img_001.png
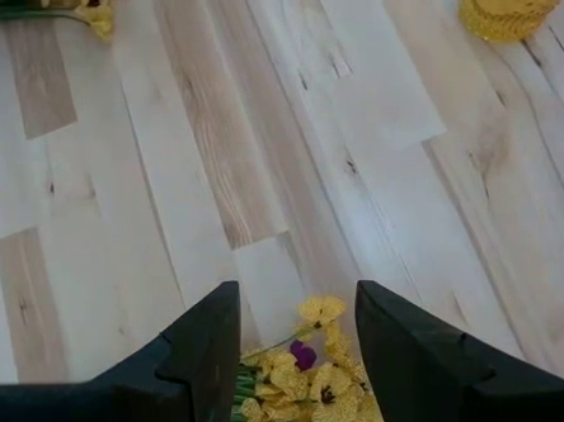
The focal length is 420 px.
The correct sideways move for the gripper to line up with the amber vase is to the right.
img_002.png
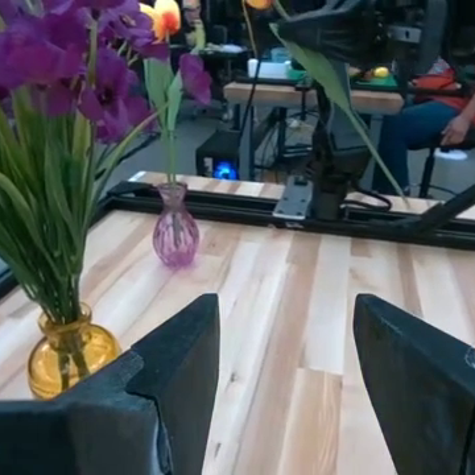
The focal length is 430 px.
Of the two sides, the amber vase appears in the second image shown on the left.
